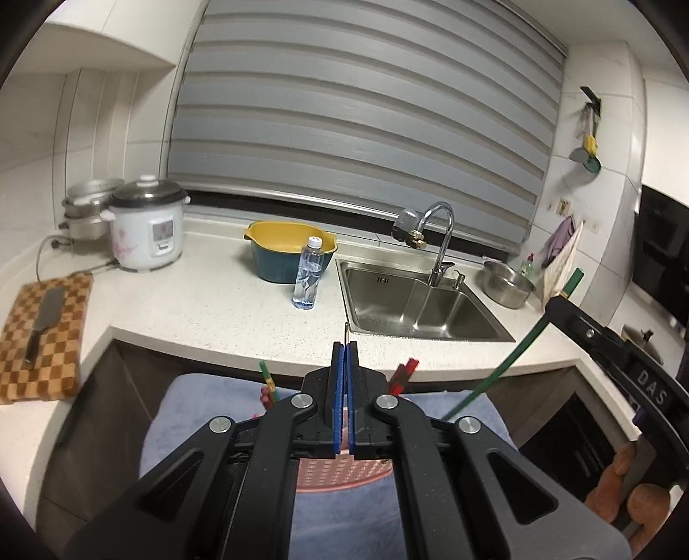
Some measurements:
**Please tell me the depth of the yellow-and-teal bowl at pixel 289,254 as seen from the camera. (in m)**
0.668

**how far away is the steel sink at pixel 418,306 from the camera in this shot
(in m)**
1.055

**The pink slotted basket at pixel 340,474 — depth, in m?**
0.290

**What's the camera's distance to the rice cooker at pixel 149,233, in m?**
0.546

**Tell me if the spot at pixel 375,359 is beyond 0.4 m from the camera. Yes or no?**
Yes.

